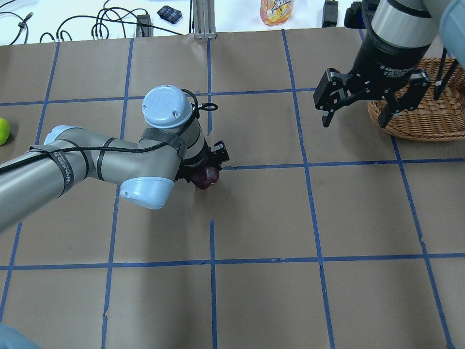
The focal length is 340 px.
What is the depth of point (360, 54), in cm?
44.7
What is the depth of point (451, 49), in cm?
28.5
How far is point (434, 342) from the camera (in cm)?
69.7
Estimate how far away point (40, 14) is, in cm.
127.5
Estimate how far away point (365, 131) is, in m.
0.904
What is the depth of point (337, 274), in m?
0.761
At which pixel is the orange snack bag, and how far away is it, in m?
(272, 12), 1.140 m
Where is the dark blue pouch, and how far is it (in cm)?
(170, 15), 120.6 cm
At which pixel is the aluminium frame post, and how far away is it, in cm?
(203, 10), 97.3 cm
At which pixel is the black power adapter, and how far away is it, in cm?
(145, 26), 117.7 cm
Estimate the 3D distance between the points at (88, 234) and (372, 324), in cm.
67.0
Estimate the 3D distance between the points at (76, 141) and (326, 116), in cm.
39.7
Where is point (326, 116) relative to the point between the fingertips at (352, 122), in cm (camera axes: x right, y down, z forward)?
-5.1, -0.7, -2.0
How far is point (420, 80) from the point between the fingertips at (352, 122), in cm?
11.4
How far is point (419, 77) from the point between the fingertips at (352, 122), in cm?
11.5
